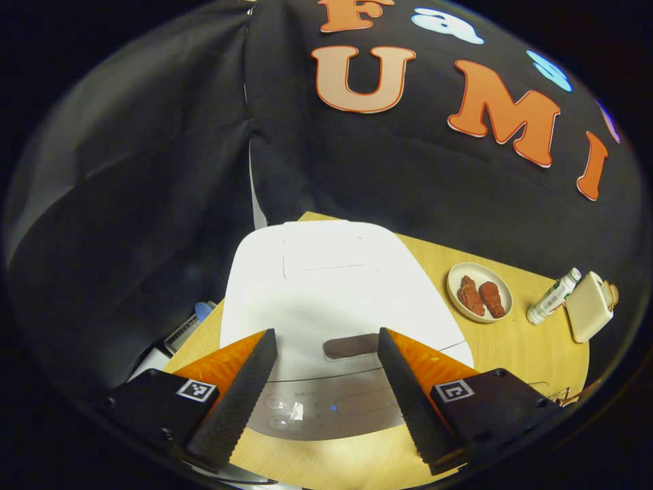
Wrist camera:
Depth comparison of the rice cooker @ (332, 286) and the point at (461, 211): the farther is the point at (461, 211).
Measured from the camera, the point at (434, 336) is 177 millimeters away.
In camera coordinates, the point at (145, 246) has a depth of 475 millimeters.
